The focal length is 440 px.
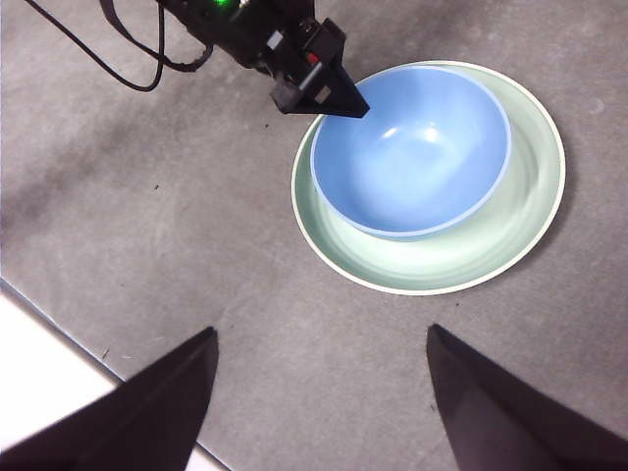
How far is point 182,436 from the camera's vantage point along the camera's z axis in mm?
98

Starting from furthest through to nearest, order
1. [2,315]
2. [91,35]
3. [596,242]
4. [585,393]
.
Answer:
[91,35], [2,315], [596,242], [585,393]

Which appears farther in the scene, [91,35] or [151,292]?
[91,35]

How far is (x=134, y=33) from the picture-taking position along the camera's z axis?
532 millimetres

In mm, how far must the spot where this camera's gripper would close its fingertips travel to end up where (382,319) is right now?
208

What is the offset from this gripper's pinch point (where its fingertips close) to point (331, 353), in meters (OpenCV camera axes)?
(0.006, 0.058, 0.200)

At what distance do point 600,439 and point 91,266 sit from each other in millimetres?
428

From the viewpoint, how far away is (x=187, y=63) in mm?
485

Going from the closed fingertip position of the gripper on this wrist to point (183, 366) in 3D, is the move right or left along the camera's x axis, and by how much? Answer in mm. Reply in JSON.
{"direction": "left", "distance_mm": 31}

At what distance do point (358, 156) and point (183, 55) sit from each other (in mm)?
258

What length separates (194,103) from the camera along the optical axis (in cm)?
45.9

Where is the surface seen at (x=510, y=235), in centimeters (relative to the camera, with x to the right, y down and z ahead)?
(13.4, 0.1, 31.5)

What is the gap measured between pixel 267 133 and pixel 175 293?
168mm

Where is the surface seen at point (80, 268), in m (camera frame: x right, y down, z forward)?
(-0.225, 0.032, 0.415)

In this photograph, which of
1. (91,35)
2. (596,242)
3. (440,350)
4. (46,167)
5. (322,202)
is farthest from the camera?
(91,35)

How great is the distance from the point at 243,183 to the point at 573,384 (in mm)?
296

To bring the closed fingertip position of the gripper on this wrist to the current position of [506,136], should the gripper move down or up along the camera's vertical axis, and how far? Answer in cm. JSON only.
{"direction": "up", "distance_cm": 9.5}

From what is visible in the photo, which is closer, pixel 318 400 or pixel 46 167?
pixel 318 400

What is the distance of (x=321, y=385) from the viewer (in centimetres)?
31.6

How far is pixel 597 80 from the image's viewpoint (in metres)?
0.352

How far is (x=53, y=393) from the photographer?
1.210 feet

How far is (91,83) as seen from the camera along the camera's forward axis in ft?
1.693

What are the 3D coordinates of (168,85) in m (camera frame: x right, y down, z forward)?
(-0.166, -0.160, 0.480)

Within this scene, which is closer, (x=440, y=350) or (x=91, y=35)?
(x=440, y=350)

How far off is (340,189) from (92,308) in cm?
24.4

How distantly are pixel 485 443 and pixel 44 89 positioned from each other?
2.029ft

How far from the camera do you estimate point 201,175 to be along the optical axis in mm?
420
